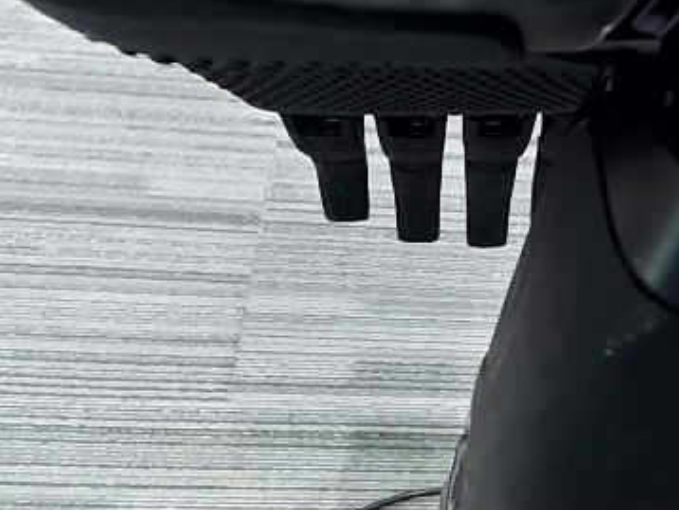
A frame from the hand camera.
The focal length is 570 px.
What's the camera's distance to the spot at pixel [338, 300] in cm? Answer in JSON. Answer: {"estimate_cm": 58.3}
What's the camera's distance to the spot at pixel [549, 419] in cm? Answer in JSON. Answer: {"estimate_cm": 7.0}
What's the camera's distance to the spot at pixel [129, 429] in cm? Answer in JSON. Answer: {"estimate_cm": 55.7}
